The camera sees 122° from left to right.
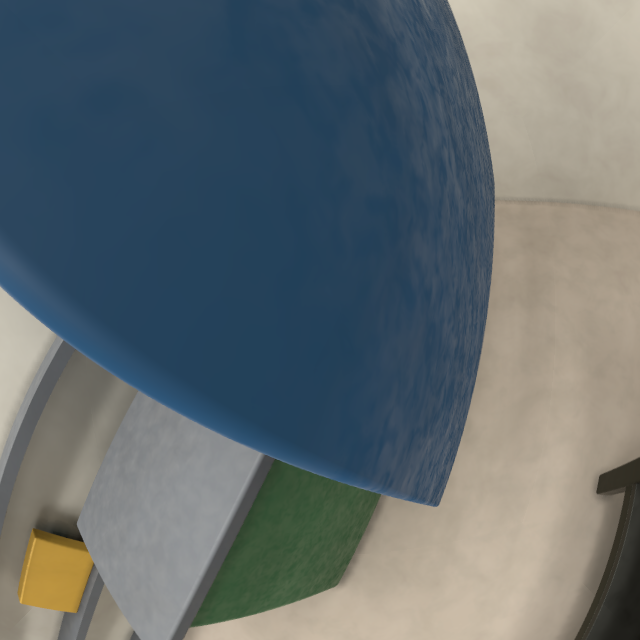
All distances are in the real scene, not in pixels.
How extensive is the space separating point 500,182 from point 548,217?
500 millimetres

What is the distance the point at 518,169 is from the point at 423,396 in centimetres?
250.0

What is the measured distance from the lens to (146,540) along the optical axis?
0.50m

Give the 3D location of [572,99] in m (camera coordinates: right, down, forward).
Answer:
(1.728, -1.509, 1.115)

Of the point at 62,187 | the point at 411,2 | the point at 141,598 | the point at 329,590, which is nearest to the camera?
the point at 62,187

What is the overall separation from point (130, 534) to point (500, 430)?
156.6cm

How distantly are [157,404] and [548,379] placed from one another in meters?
1.76

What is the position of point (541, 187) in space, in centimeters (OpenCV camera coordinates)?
(182.5, -109.2, 182.7)

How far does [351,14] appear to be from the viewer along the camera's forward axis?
4.69 inches

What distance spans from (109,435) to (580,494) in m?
2.11

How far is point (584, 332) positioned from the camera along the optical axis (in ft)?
4.11

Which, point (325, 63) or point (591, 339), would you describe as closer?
point (325, 63)

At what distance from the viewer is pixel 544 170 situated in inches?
66.74

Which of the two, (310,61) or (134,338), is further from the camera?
(310,61)

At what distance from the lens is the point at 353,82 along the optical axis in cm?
12.8

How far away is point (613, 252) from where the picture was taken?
1.36 m

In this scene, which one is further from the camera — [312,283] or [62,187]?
[312,283]

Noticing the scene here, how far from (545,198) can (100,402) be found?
3230 millimetres

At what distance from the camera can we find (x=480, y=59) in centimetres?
126.3

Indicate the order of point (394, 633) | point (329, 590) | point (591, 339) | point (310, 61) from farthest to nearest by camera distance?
point (591, 339)
point (329, 590)
point (394, 633)
point (310, 61)

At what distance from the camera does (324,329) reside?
128 mm

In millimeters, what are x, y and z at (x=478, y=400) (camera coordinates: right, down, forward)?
(835, 424, 1390)

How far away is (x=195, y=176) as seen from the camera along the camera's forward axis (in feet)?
0.23
